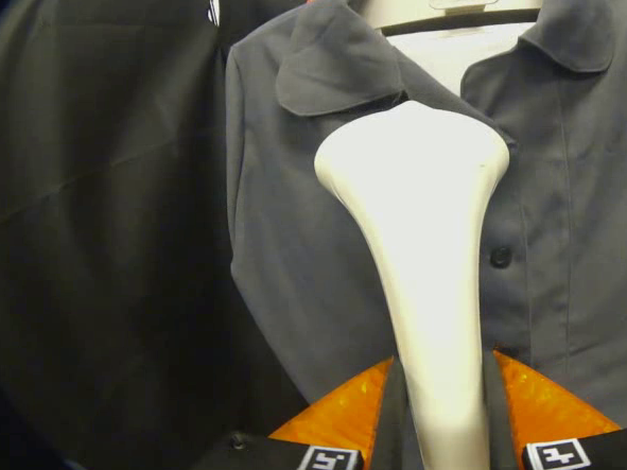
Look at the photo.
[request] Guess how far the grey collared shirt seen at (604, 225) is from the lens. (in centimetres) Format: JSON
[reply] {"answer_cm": 18.6}
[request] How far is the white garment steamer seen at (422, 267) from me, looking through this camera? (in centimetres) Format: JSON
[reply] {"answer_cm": 12.2}
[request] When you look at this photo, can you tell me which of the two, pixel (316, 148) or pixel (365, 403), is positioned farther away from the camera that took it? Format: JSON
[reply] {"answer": "pixel (316, 148)"}
